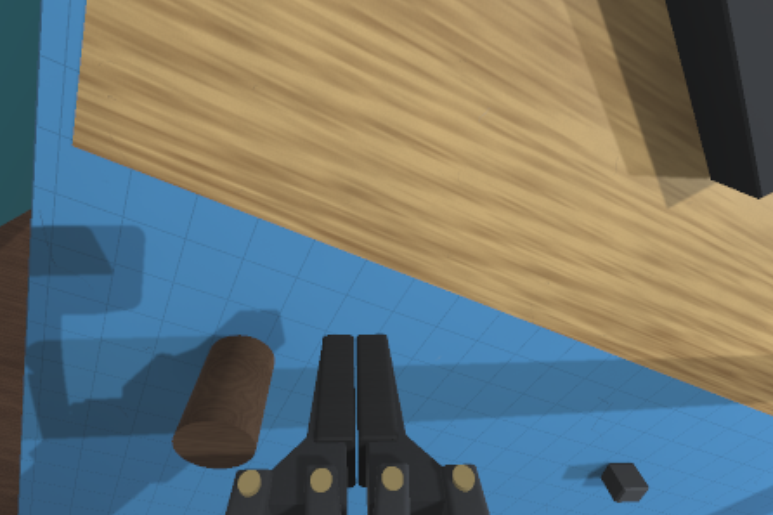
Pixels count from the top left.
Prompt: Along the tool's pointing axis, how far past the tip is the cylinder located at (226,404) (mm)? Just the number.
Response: 19

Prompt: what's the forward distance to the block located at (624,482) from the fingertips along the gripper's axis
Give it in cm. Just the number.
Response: 4.3

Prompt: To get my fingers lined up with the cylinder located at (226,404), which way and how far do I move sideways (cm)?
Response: 5.8 left

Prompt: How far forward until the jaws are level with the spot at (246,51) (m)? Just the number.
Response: 0.069

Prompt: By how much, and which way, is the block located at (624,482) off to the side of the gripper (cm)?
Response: 19.5 right

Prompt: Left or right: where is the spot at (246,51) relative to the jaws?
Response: left

